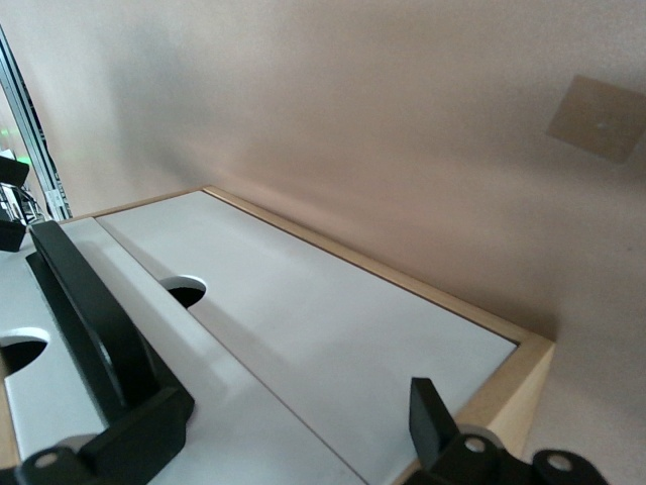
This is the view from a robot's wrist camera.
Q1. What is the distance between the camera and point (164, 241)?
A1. 27.4 cm.

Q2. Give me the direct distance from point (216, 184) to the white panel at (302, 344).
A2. 24.3 cm.

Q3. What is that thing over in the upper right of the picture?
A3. It is a flat, brownish rectangular plate on the wall.

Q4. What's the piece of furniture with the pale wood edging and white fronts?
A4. A cabinet

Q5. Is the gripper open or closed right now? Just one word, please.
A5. Open

